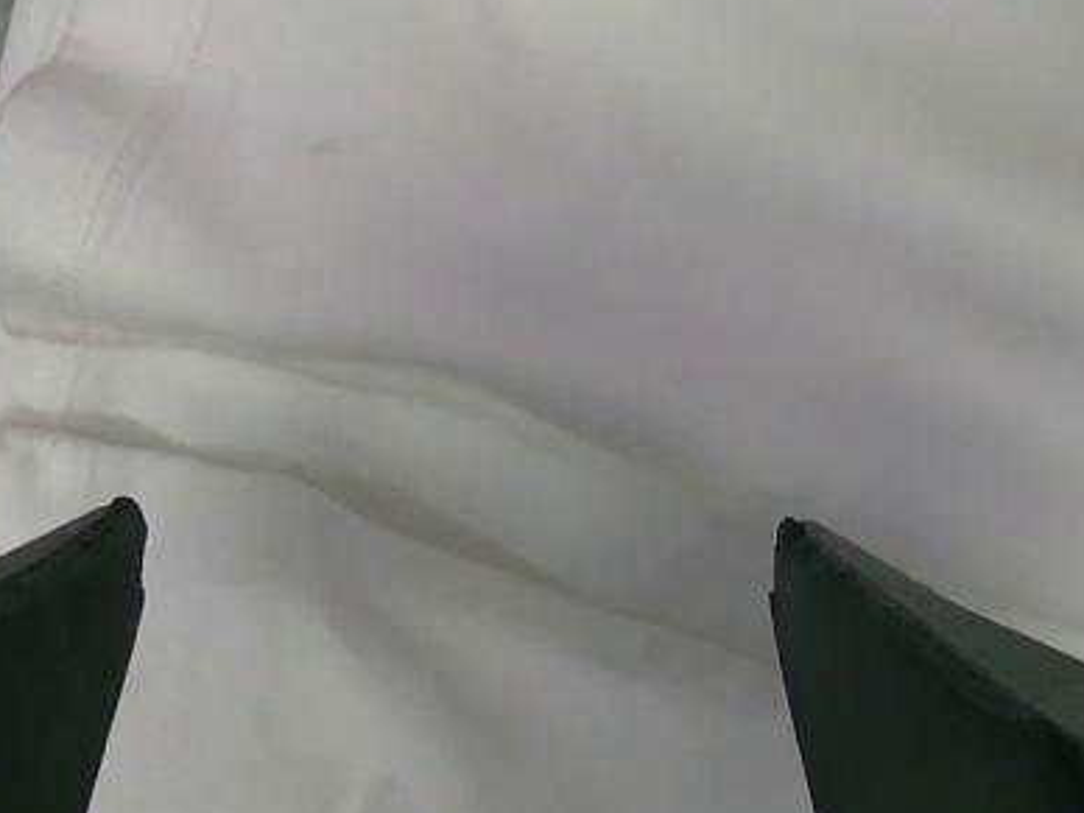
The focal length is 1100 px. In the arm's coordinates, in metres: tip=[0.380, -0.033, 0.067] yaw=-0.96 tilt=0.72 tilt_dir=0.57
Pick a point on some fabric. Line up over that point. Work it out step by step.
Fabric: at (554, 163)
Spot straight below the gripper: (459, 464)
Offset right in the picture ≈ 0.016 m
Offset up in the picture ≈ 0.052 m
Picture right, in the arm's axes = (cos(yaw), sin(yaw)) = (cos(-0.96), sin(-0.96)) = (0.574, -0.819)
Picture up, in the arm's axes = (-sin(yaw), cos(yaw)) = (0.819, 0.574)
Move = offset right × picture right + offset up × picture up = 0.016 × (0.574, -0.819) + 0.052 × (0.819, 0.574) = (0.052, 0.017) m
New position = tip + move = (0.380, -0.033) + (0.052, 0.017) = (0.432, -0.016) m
Length of the move = √(0.052² + 0.017²) = 0.055 m
Lined up to begin with (within 0.02 m)? 0.055 ≥ 0.02, so no
